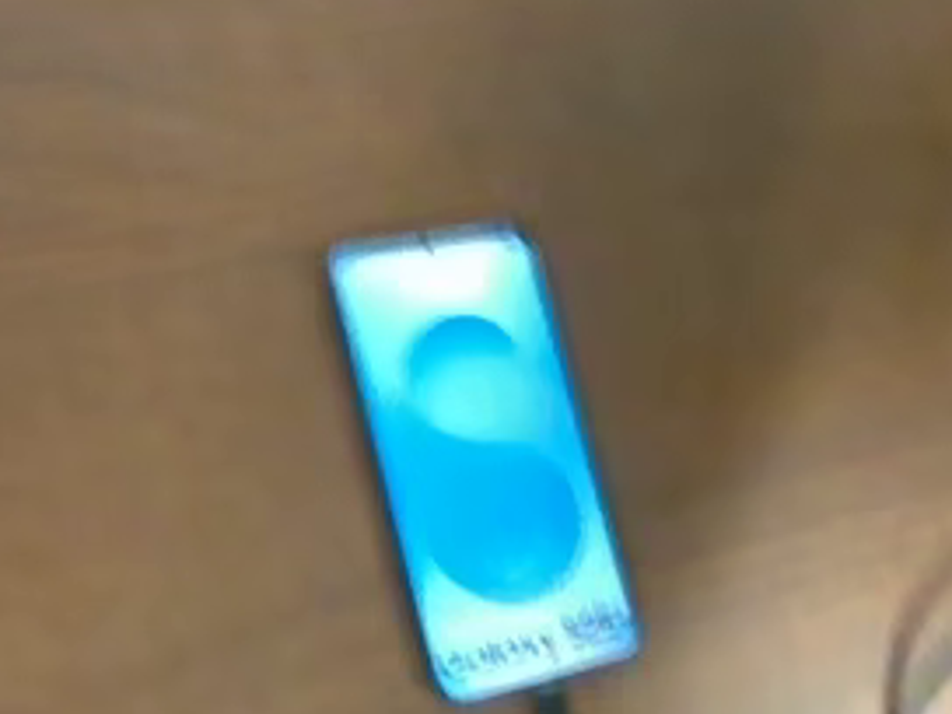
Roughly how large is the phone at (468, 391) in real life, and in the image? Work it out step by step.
Physical span ≈ 16.3 cm
Endpoints: (428, 233), (542, 684)
Span in the image = √((542 − 428)² + (684 − 233)²) = 465 px
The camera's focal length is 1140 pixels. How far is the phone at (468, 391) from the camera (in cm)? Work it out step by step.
Depth = focal length × physical span / span in the image = 1140 × 16.3 / 465 = 40.0 cm
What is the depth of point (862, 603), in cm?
43.8
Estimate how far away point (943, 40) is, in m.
0.52
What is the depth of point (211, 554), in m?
0.36
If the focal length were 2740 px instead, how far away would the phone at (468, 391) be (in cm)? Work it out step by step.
Depth = focal length × physical span / span in the image = 2740 × 16.3 / 465 = 96.0 cm
